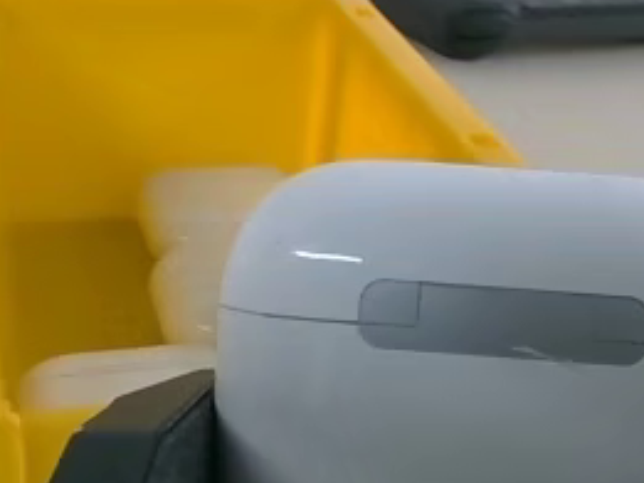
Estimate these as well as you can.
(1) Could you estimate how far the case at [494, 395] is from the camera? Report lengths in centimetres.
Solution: 8.3 centimeters
